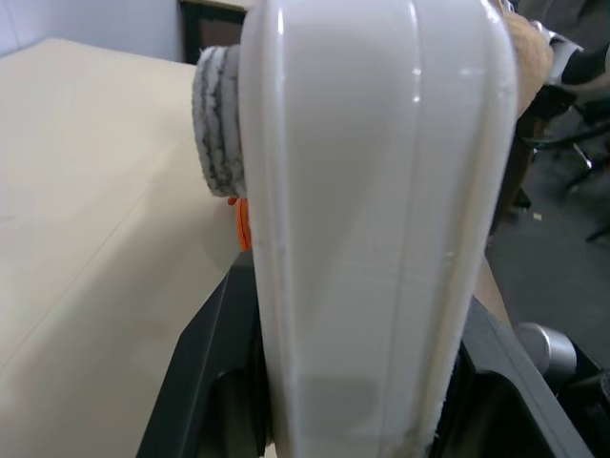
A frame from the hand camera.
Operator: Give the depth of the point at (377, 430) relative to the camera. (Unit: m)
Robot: Approximately 0.061 m.
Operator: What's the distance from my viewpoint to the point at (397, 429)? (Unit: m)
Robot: The camera is 0.060 m from the point at (397, 429).
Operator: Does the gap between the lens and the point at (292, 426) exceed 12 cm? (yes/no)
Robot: no
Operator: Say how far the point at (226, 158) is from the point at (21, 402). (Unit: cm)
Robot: About 26.8 cm, straight-line.
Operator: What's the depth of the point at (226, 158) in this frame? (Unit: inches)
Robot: Roughly 2.5 in.
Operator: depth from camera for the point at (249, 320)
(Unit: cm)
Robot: About 6.3 cm from the camera.
